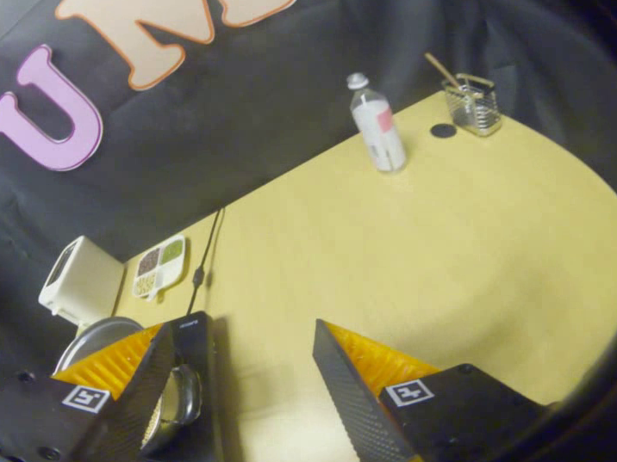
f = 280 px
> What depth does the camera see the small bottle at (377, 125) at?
398 millimeters.
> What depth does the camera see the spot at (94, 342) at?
293 millimeters.
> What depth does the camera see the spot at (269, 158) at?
575 millimeters.
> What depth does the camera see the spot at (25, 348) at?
405 millimeters.
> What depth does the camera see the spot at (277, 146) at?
562 millimeters.
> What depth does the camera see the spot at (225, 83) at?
428 millimeters.
